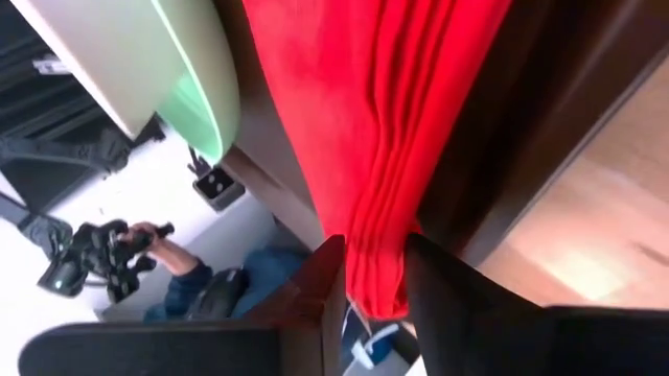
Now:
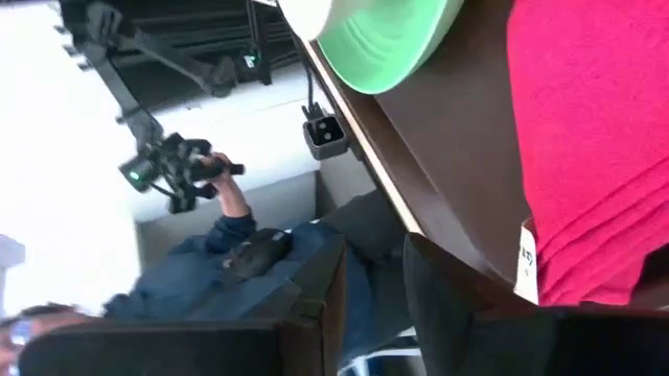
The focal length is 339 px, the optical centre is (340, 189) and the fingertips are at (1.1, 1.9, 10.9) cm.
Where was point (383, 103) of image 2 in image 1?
[242, 148]
